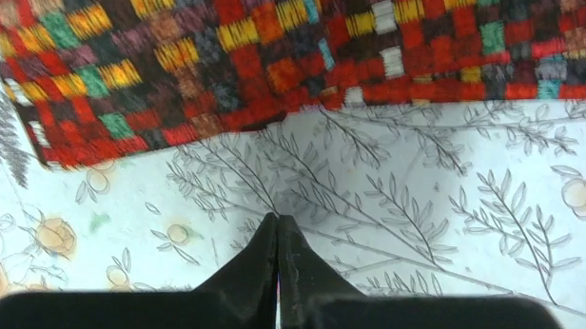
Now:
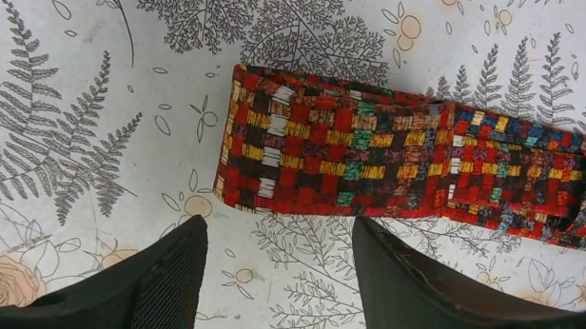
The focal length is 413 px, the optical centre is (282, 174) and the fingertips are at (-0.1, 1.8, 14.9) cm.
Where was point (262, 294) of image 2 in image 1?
[206, 256]
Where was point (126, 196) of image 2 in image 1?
[32, 162]
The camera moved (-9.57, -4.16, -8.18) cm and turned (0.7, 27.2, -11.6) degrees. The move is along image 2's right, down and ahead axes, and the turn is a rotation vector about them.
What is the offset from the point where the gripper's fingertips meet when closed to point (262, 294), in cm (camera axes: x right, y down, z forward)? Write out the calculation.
Same point in image 1: (206, 256)
Lens distortion: small
Without the rotation = (206, 256) rotated by (-0.7, -27.2, 11.6) degrees = (-57, 238)
Disparity in x = -57 - 262 = -319 px
Pixels from centre = -57 - 282 = -339 px
Depth = (focal length * move right - pixels from centre * move ahead) / disparity = (413 * (-9.57) - (-339) * (-8.18)) / (-319) = (-3952.41 - 2773.02) / (-319) = -6725.43 / (-319) = 21.1 cm
Right of the camera = (x - centre x) * depth / focal length = (262 - 282) * 21.1 / 413 = -1.0 cm
Down from the camera = (y - centre y) * depth / focal length = (294 - 174) * 21.1 / 413 = 6.1 cm
From the fingertips = (right, down, depth) - fingertips = (-1.0, 6.1, 21.1) - (-0.1, 1.8, 14.9) = (-0.9, 4.3, 6.2) cm
Between the fingers? no
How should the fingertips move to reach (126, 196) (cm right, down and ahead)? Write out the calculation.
Same point in image 1: (32, 162)
Lens distortion: small
Without the rotation = (32, 162) rotated by (-0.7, -27.2, 11.6) degrees = (-371, 52)
Disparity in x = -371 - 126 = -497 px
Pixels from centre = -371 - 282 = -653 px
Depth = (focal length * move right - pixels from centre * move ahead) / disparity = (413 * (-9.57) - (-653) * (-8.18)) / (-497) = (-3952.41 - 5341.54) / (-497) = -9293.95 / (-497) = 18.7 cm
Right of the camera = (x - centre x) * depth / focal length = (126 - 282) * 18.7 / 413 = -7.1 cm
Down from the camera = (y - centre y) * depth / focal length = (196 - 174) * 18.7 / 413 = 1.0 cm
From the fingertips = (right, down, depth) - fingertips = (-7.1, 1.0, 18.7) - (-0.1, 1.8, 14.9) = (-7.0, -0.8, 3.8) cm
Between the fingers? no
